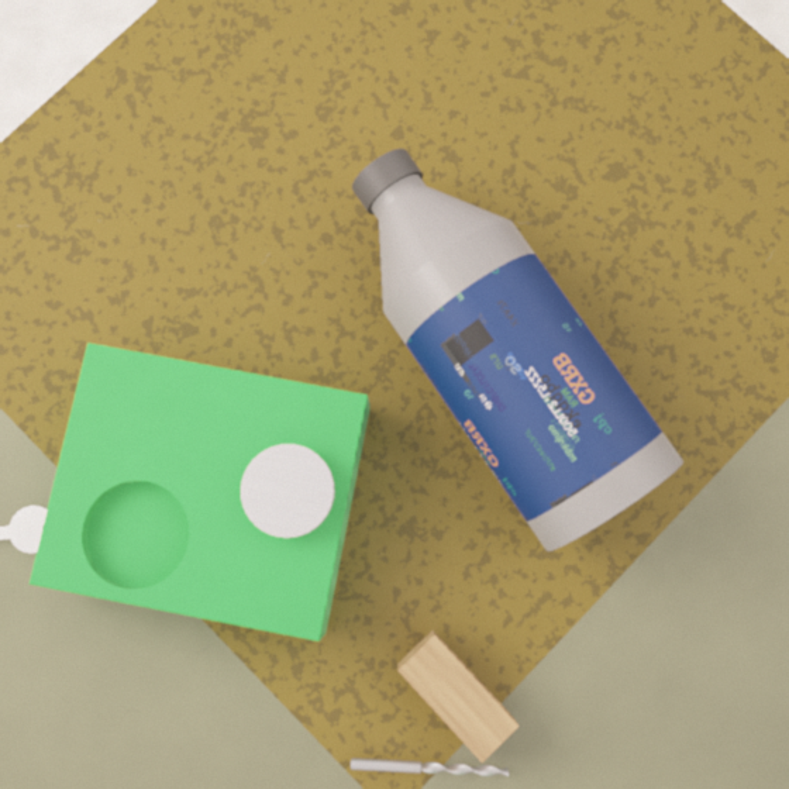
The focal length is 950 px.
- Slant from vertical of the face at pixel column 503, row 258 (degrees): 64°
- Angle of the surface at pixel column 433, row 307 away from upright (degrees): 54°
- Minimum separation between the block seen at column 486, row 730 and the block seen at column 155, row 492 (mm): 35 mm
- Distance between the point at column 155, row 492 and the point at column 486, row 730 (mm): 175 mm
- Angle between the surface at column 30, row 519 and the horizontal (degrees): 0°
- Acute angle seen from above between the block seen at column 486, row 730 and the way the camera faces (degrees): 42°
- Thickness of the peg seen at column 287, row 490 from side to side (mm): 39 mm
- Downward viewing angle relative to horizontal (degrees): 81°
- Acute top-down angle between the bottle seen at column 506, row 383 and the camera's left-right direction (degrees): 56°
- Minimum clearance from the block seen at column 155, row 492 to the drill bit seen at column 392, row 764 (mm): 55 mm
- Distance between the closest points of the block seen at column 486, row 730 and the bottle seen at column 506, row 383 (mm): 60 mm
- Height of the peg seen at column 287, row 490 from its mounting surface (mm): 9 mm
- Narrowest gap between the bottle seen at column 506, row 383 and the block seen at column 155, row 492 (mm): 26 mm
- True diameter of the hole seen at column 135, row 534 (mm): 46 mm
